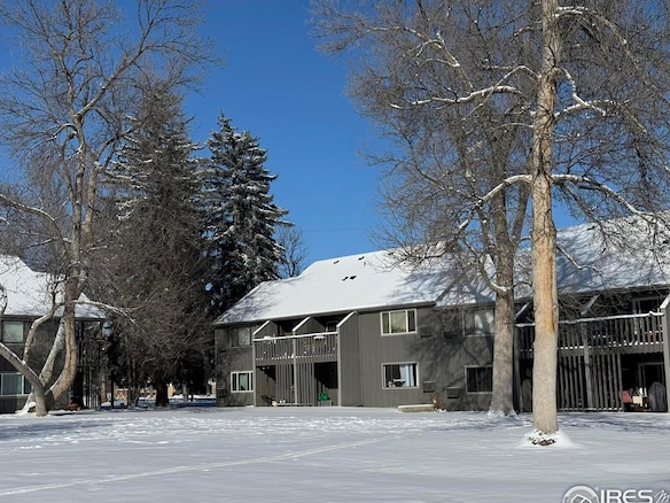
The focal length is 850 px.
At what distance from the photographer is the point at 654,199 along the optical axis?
17168 millimetres

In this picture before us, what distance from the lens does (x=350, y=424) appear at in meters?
25.2

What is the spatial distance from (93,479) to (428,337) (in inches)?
1032

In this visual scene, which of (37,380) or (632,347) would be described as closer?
(632,347)

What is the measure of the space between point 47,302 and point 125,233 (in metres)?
5.83

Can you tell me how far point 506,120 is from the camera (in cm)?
1988

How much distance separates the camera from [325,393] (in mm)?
42785

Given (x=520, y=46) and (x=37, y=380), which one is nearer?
(x=520, y=46)

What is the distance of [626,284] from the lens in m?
30.1

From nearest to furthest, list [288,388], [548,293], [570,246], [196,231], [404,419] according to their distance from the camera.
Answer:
[548,293] < [404,419] < [570,246] < [288,388] < [196,231]

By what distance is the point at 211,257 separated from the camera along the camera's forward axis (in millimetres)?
54322

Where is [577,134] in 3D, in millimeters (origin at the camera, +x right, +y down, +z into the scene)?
(4953, -2376, 17409)

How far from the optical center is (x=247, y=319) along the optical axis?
45.6m

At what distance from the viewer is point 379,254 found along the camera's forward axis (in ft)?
146

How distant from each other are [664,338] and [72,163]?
80.1 ft

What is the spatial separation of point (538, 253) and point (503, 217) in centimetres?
906

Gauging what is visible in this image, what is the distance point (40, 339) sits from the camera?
43784 millimetres

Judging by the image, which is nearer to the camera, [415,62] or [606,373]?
[415,62]

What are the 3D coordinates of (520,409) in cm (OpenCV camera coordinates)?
(698, 594, 3209)

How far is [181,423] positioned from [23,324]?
18.4 m

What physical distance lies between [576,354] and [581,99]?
16756 mm

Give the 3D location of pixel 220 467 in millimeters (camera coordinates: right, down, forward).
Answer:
(-1800, 3410, 13434)

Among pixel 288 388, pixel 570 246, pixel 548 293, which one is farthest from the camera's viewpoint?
pixel 288 388
